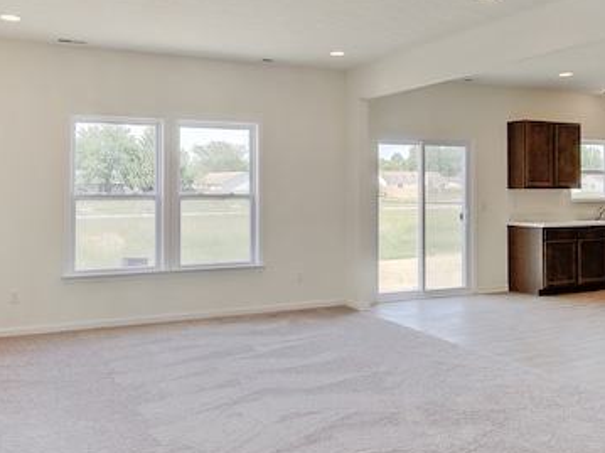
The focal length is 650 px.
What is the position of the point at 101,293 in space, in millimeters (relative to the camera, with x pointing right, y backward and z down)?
(-1891, -6264, 626)

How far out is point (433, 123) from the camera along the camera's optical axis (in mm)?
7855

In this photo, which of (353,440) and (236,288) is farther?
(236,288)

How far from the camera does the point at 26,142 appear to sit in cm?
591

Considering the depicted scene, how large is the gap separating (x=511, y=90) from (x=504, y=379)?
4.93 m

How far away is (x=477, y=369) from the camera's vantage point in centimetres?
477

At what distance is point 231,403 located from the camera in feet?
13.3

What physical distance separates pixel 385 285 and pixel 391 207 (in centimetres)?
92

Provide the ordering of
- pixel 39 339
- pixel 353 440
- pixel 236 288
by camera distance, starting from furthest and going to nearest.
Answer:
pixel 236 288 > pixel 39 339 > pixel 353 440

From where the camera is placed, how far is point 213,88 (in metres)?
6.61

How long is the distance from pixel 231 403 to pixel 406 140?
4.56 m

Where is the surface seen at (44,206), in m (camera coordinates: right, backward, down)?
(-2.35, -6.01, -0.19)

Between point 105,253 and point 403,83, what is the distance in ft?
10.9

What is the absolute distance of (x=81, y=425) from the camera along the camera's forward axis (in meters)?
3.75

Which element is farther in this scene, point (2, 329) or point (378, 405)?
point (2, 329)

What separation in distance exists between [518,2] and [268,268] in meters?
3.74

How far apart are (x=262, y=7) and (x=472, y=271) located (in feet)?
15.7

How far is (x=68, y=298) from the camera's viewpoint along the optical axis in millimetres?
6151

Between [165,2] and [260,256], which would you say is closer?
[165,2]

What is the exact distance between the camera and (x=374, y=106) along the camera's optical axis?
7.44 m

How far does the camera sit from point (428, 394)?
4.20 meters

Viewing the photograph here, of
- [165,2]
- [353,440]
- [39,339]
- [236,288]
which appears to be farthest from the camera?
[236,288]

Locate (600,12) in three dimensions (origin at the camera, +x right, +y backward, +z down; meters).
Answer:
(1.96, -4.15, -1.41)
